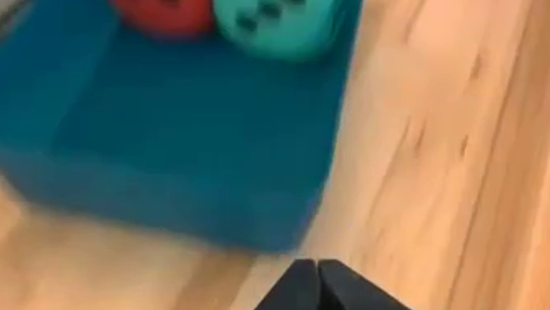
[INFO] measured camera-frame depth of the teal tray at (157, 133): 13.2 inches.
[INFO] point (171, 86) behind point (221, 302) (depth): 3.7 inches.
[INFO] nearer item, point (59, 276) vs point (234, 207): Point (234, 207).
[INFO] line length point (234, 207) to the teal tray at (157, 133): 4.7 inches.
